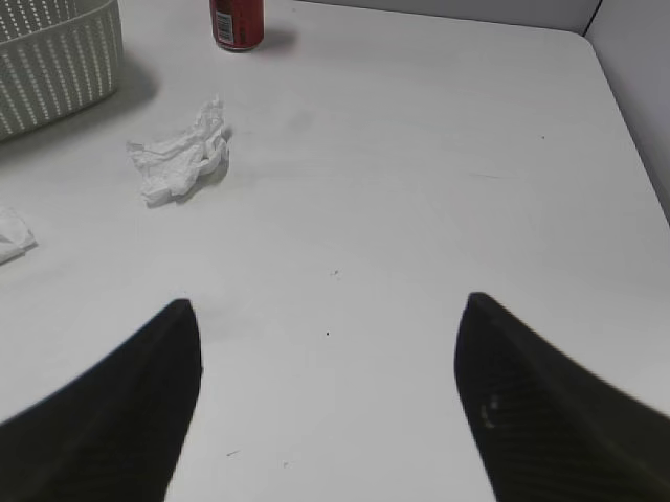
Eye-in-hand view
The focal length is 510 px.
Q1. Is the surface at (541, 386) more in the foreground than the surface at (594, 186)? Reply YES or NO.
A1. YES

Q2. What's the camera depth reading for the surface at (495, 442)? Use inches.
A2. 4.0 inches

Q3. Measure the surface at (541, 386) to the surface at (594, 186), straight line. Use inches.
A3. 17.6 inches

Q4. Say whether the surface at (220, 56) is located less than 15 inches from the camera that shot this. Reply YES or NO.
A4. NO

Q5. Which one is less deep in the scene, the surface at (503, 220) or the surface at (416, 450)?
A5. the surface at (416, 450)

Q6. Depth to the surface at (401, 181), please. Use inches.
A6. 18.2 inches

